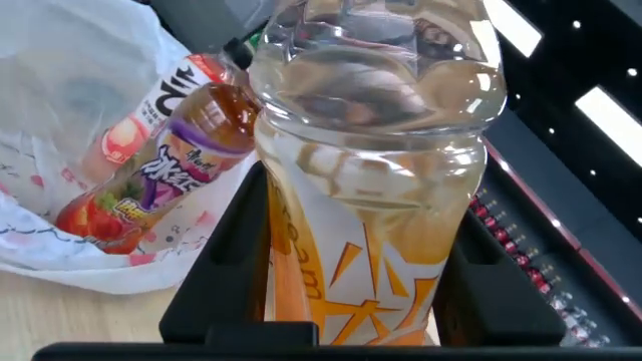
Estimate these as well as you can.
Checking: how far is point (227,124) from my camera right now?
Answer:
22.9 cm.
Give me the direct distance from point (76,319) to point (94,313).
Answer:
1.4 cm.
Point (76,319) and point (128,92): which one is nearer to the camera?
Answer:
Point (76,319).
Point (94,313): more than 10 cm from the lens or not? Answer yes or no.
Answer:
Yes.
Is point (143,48) farther from the camera than point (62,200)? Answer yes or no.
Answer:
Yes.
What's the z-distance of point (43,164) from the camera?
Answer:
29.4 cm.
